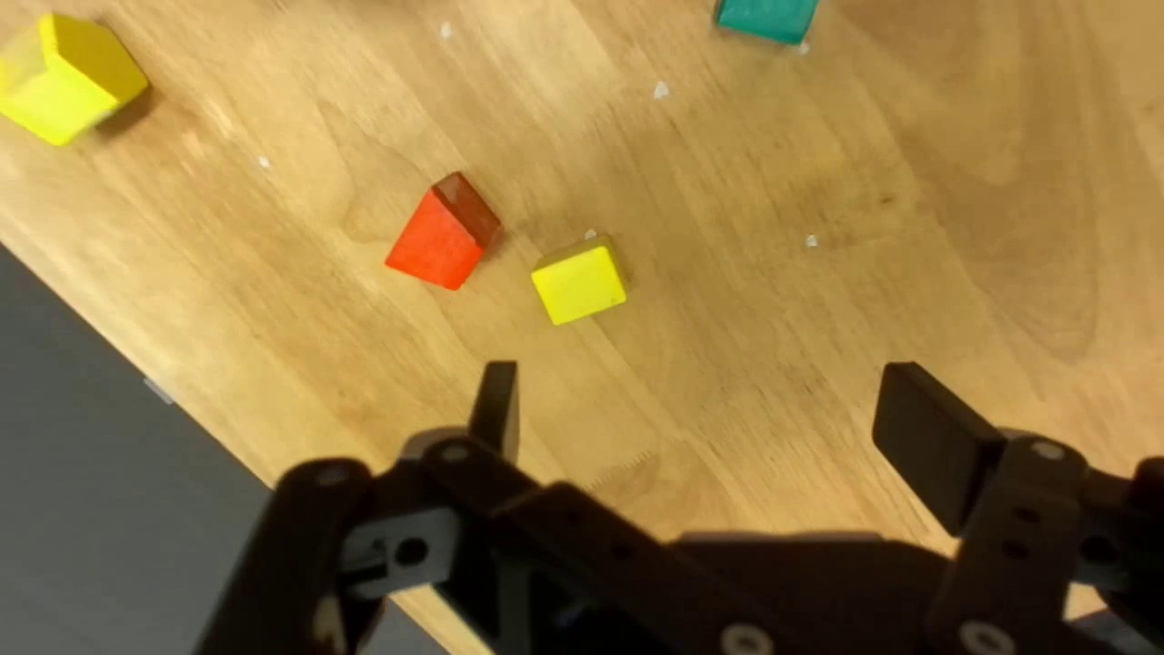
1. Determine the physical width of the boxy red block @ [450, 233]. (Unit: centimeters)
3.2cm.
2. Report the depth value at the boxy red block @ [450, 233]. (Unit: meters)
0.274m.
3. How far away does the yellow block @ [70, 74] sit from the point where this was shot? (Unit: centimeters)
26.7cm.
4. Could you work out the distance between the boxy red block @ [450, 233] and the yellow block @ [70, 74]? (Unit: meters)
0.163m.
